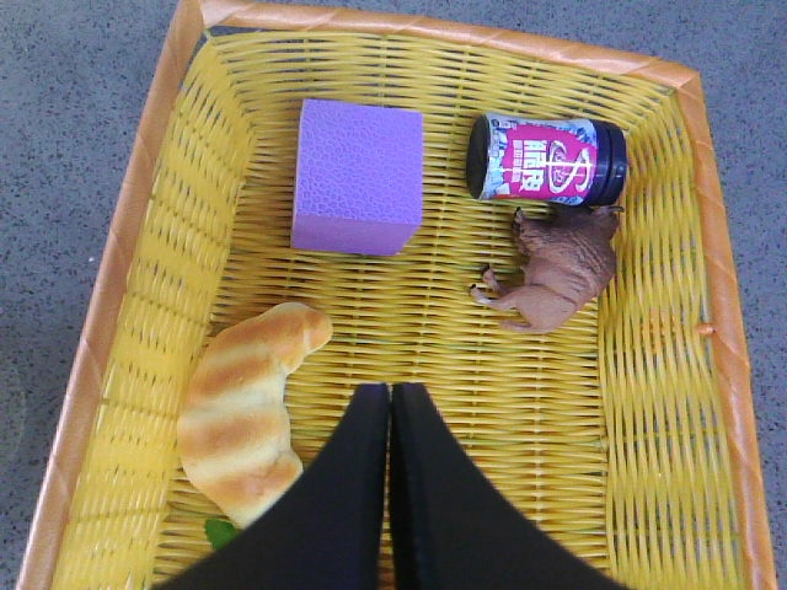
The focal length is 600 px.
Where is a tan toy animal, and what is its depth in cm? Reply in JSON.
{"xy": [569, 269], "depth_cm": 32.2}
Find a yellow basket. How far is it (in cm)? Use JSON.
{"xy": [610, 424], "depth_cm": 32.3}
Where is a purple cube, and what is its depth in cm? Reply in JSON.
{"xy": [359, 183], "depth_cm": 28.8}
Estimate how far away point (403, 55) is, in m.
0.327
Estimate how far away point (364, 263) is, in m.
0.338
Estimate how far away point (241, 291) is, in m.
0.321
